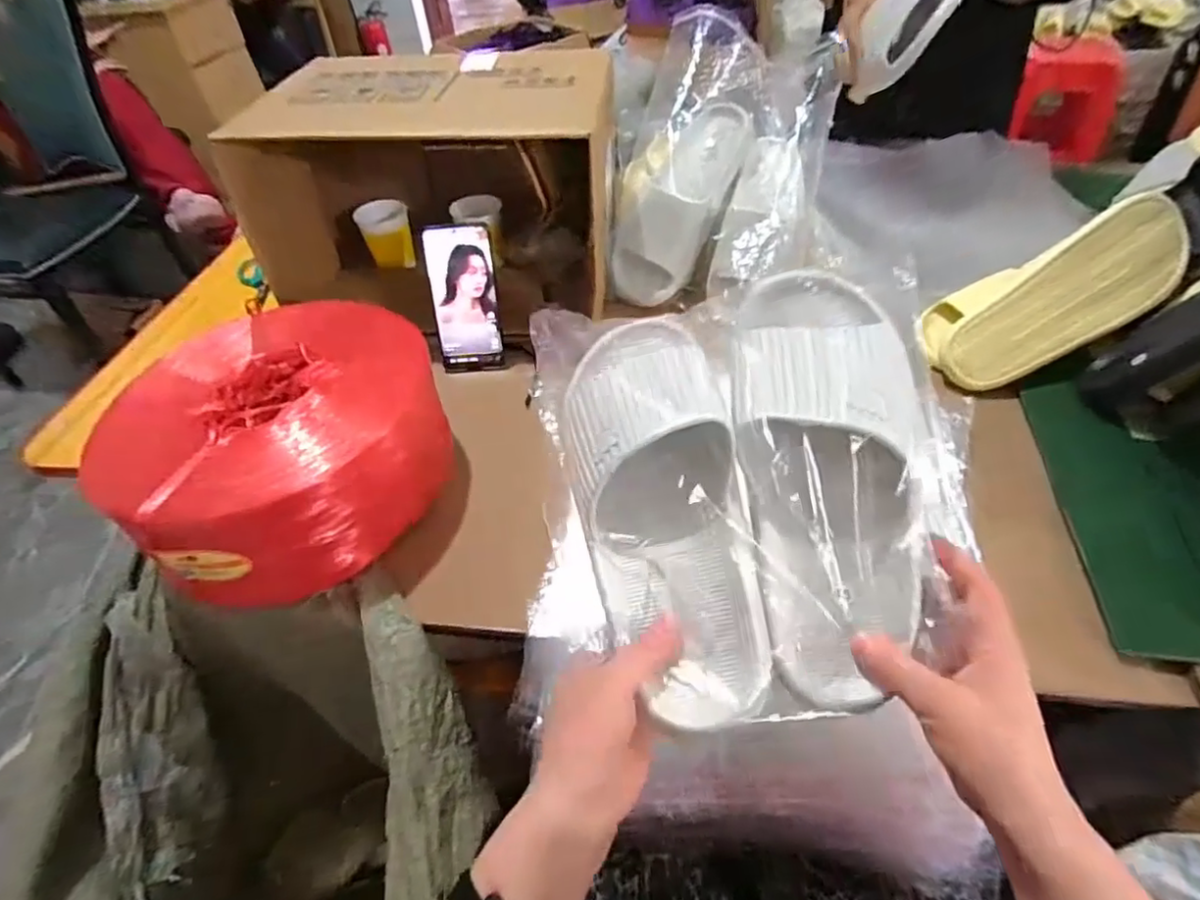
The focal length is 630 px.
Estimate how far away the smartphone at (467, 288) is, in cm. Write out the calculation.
Edge pixels: (452, 224), (476, 370)
Physical span across the line of sight ≈ 16.7 cm
Span in pixels = √((476 - 452)² + (370 - 224)²) = 148 px
Depth = focal length · physical span / span in pixels = 630 · 16.7 / 148 = 71.1 cm
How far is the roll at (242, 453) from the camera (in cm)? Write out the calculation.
Edge pixels: (80, 460), (454, 460)
Physical span across the line of sight ≈ 32.4 cm
Span in pixels = 454 - 80 = 374 px
Depth = focal length · physical span / span in pixels = 630 · 32.4 / 374 = 54.6 cm
